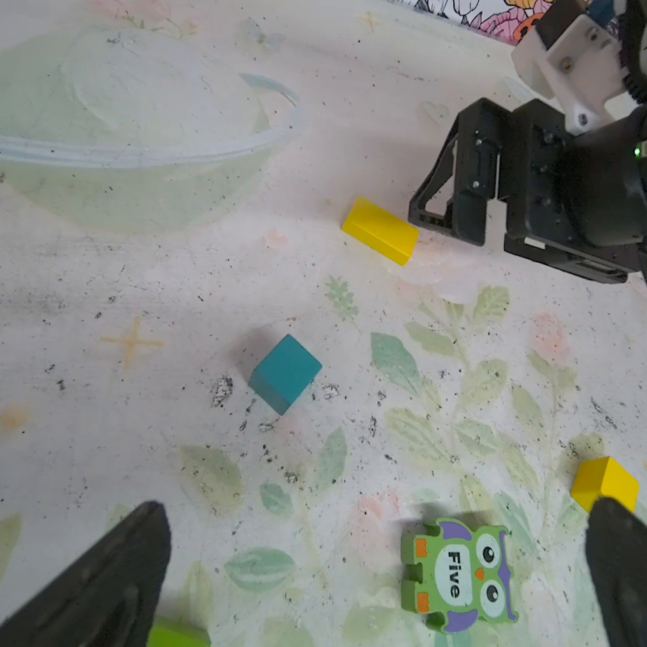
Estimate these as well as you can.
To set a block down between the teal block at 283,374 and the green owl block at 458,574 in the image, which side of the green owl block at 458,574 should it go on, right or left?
left
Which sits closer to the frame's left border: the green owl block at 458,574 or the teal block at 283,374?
the teal block
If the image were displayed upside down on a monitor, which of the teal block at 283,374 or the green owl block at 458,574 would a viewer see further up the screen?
the green owl block
